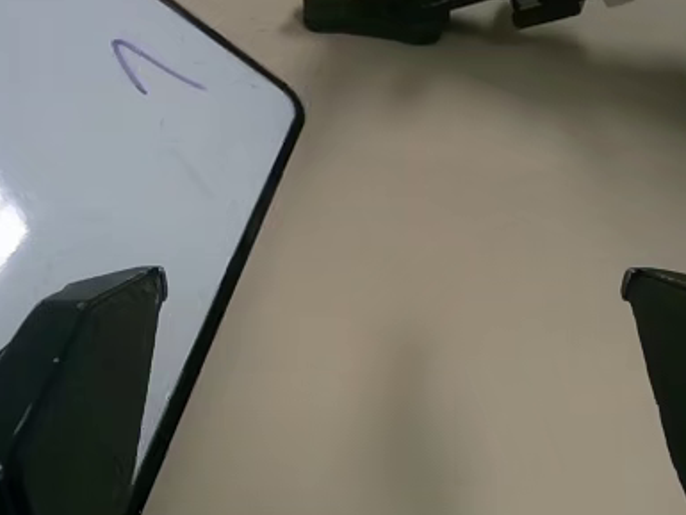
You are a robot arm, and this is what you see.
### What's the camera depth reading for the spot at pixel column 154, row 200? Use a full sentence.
Relative to the camera, the spot at pixel column 154, row 200 sits at a depth of 20.4 cm.

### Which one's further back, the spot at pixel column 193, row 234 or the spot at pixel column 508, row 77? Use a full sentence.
Between the spot at pixel column 193, row 234 and the spot at pixel column 508, row 77, the more distant from the lens is the spot at pixel column 508, row 77.

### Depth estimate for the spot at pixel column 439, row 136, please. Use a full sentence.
The camera is separated from the spot at pixel column 439, row 136 by 28.6 cm.

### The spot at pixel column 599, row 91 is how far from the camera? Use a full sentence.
The spot at pixel column 599, row 91 is at a depth of 30.8 cm.

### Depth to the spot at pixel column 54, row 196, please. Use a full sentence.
Looking through the camera, the spot at pixel column 54, row 196 is about 18.3 cm away.

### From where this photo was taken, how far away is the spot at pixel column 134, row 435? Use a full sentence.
The estimated depth of the spot at pixel column 134, row 435 from the camera is 9.0 cm.

